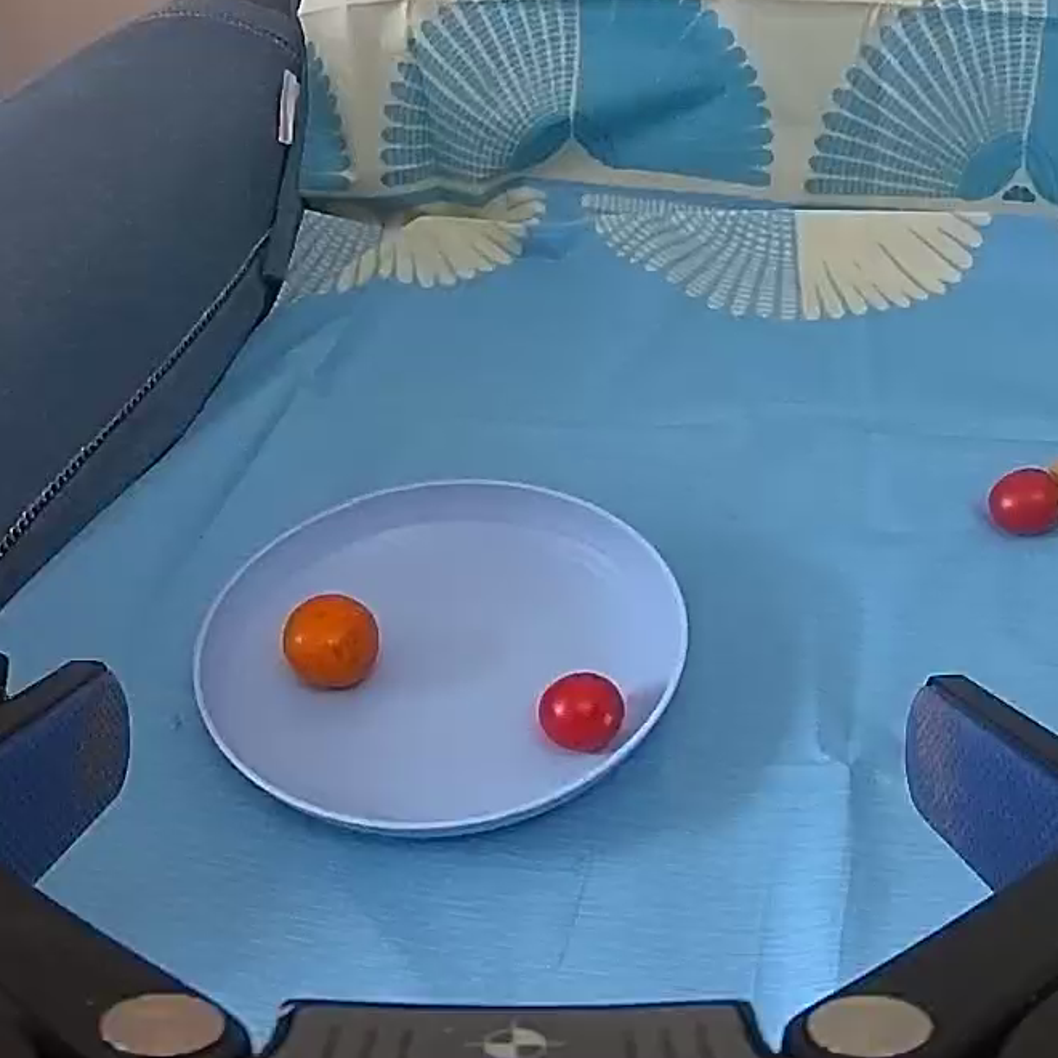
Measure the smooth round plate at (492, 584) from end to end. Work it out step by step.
Actual size ≈ 19.7 cm
Opposite edges: (194, 658), (683, 658)
Apparent size = 683 - 194 = 489 px
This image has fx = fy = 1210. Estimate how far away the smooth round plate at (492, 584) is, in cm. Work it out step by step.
Depth = focal length × actual size / apparent size = 1210 × 19.7 / 489 = 48.7 cm
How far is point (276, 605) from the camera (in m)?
0.508
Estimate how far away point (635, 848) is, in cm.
40.3
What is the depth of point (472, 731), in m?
0.451
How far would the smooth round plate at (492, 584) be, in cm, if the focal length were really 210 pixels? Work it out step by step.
Depth = focal length × actual size / apparent size = 210 × 19.7 / 489 = 8.5 cm
